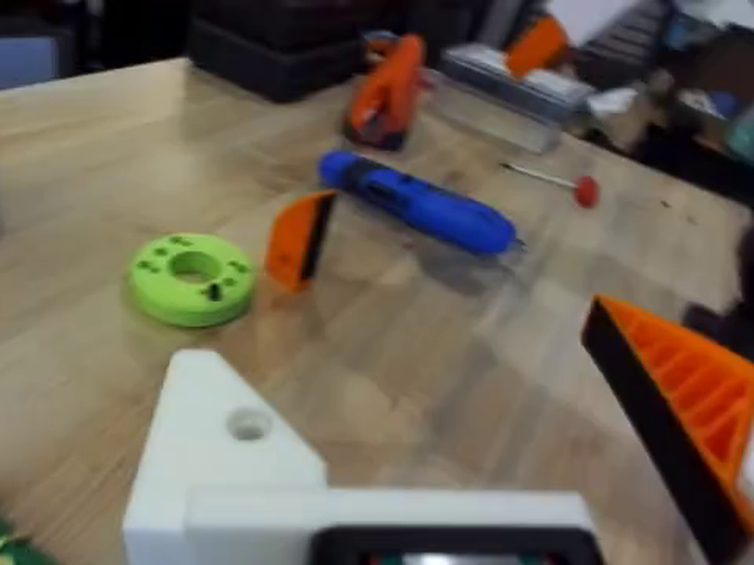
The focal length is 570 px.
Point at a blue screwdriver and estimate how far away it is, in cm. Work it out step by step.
Position in the image: (440, 212)
Endpoints: (319, 162), (512, 242)
Apparent size = sqrt((512 - 319)^2 + (242 - 162)^2) = 209 px
Real size: about 20.3 cm
Depth = focal length * real size / apparent size = 570 * 20.3 / 209 = 55.4 cm
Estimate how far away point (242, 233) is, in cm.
49.4
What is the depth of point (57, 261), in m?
0.414
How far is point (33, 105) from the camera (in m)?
0.591
